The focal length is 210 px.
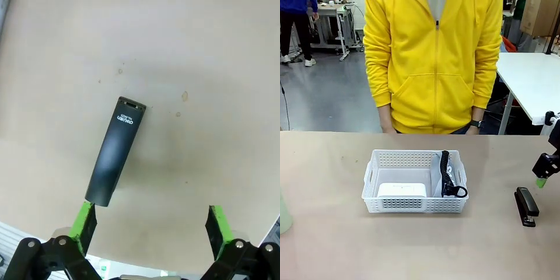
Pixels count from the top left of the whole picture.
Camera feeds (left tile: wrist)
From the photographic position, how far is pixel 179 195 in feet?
0.933

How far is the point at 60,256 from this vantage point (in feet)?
0.269

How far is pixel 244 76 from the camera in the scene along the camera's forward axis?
233mm

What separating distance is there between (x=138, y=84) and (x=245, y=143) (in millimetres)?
159

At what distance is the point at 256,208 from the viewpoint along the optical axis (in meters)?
0.287

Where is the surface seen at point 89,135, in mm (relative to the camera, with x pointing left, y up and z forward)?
(65, 6, 266)

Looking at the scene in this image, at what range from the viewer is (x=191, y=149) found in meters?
0.264

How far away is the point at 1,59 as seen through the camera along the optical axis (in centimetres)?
23.8

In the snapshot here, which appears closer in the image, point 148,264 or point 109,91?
point 109,91

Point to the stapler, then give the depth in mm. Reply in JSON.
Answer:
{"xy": [115, 148], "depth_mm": 227}

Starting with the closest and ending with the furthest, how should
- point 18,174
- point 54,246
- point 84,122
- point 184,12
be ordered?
point 54,246 < point 184,12 < point 84,122 < point 18,174

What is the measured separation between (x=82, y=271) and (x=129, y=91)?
0.679 feet

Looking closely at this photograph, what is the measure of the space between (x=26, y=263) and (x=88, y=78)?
21.5 centimetres

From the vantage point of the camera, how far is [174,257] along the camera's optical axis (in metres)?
0.323

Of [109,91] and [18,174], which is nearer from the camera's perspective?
[109,91]

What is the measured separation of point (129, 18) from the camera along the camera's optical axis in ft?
0.724

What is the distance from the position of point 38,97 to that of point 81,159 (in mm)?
103

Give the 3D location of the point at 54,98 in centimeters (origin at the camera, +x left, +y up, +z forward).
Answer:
(11.1, 5.3, 25.4)
